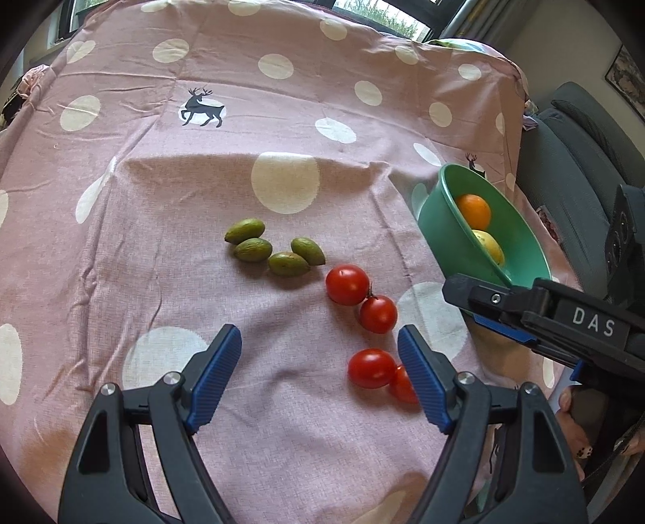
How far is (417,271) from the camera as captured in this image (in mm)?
205

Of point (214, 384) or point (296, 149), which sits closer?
point (214, 384)

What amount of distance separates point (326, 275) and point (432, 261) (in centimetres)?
9.9

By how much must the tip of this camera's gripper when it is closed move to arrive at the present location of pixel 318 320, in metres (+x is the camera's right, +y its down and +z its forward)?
(-0.003, 0.007, 0.047)

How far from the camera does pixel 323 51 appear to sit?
36.6cm

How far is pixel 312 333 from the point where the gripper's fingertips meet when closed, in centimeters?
4.4

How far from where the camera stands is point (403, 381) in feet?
0.48

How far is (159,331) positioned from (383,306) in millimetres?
157

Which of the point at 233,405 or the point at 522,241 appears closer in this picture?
the point at 233,405

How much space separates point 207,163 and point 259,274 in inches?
4.36

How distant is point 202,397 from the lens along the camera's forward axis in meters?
0.07

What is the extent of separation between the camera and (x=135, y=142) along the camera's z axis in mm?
182

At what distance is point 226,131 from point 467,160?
1.774ft

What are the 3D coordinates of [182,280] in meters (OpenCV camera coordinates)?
(-0.100, 0.012, 0.155)

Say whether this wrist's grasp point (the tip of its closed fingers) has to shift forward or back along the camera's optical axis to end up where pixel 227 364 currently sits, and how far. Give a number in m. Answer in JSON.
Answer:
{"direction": "back", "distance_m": 0.037}

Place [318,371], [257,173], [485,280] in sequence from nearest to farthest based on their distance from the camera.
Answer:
[318,371] → [485,280] → [257,173]

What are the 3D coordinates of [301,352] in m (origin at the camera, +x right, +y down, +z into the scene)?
(-0.015, 0.060, 0.160)

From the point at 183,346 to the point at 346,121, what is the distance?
15.68 inches

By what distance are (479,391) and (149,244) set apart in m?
0.21

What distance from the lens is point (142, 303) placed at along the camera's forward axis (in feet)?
0.44

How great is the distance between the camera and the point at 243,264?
181 millimetres

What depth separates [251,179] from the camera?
20.4 cm

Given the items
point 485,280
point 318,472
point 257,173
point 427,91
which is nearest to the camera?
point 318,472

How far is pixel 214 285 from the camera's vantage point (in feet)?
0.54

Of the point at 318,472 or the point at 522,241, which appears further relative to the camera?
the point at 522,241

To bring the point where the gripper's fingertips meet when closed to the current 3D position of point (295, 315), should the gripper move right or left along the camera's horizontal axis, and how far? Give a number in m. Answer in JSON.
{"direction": "left", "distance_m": 0.019}

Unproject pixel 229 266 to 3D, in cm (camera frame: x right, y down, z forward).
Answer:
(-7.0, 0.2, 17.6)
